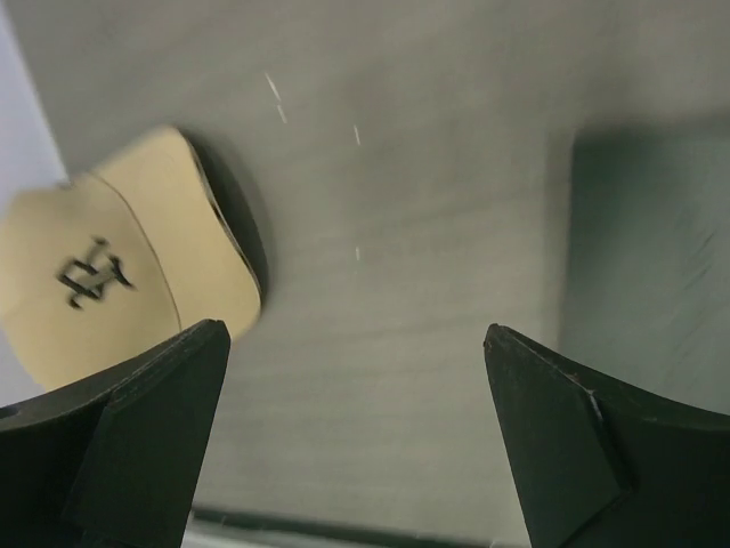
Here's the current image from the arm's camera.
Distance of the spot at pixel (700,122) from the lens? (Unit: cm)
20 cm
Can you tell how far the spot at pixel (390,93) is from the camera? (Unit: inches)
10 in
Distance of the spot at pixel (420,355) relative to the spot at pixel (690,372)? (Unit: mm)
145 mm
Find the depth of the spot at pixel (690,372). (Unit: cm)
21 cm
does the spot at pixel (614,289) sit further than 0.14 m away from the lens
yes
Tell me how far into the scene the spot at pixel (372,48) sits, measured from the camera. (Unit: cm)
26 cm
